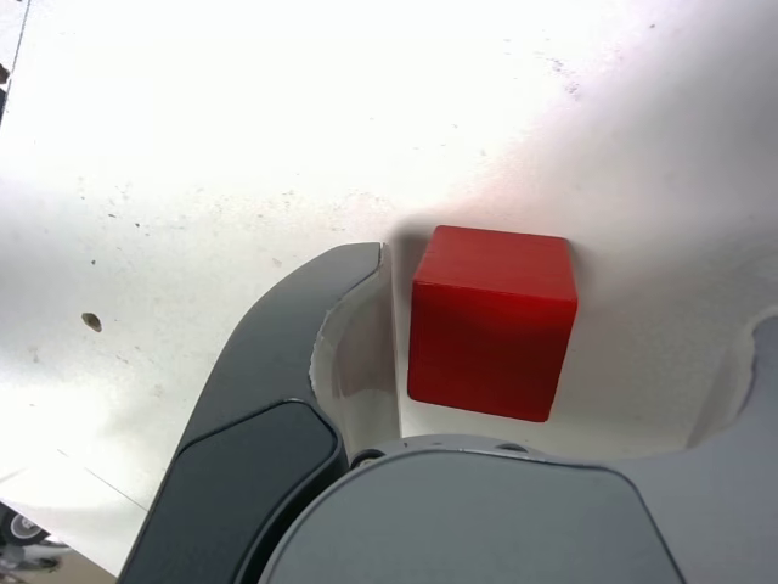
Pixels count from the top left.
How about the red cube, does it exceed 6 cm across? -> No.
